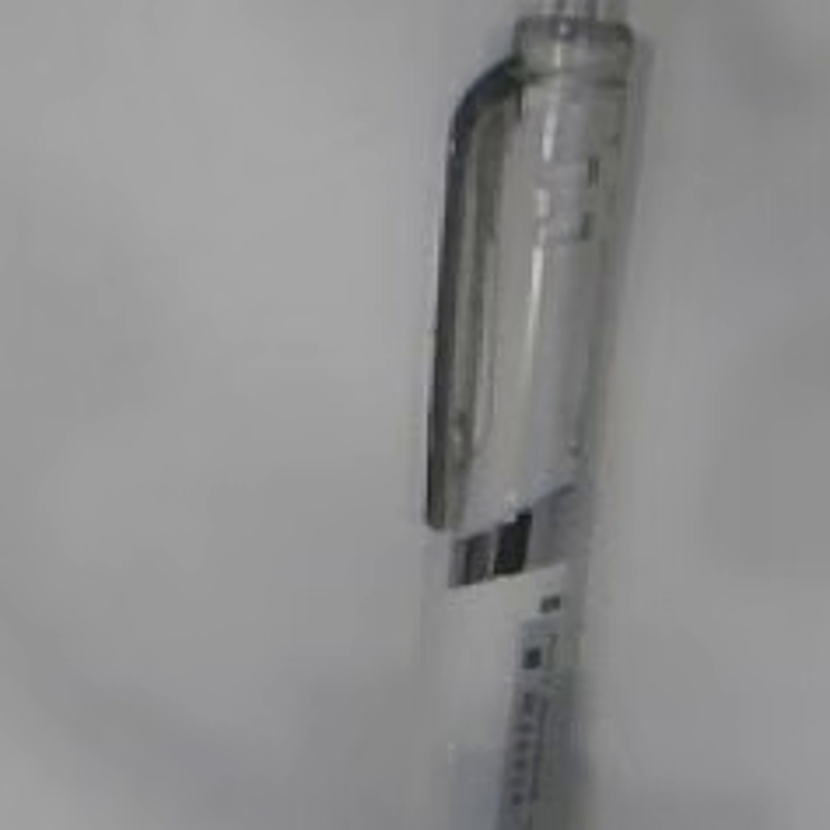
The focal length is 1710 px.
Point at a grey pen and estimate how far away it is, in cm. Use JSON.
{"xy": [530, 197], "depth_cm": 16.0}
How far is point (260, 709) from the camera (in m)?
0.178
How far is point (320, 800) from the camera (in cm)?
18.0
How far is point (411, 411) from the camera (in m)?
0.168
